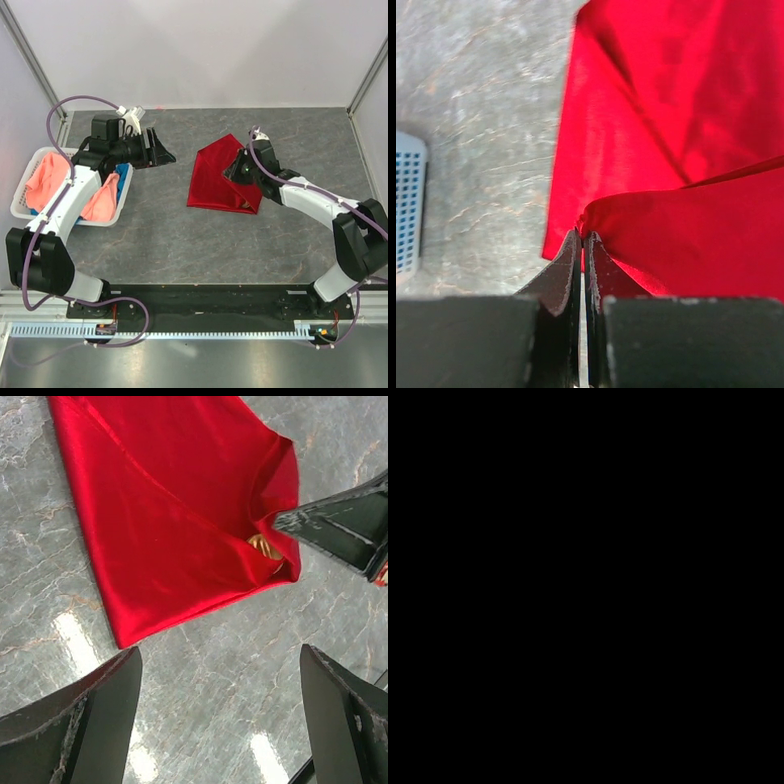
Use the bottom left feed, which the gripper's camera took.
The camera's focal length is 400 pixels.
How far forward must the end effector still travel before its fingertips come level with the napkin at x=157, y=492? 24.2 centimetres ahead.
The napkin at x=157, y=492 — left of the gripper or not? yes
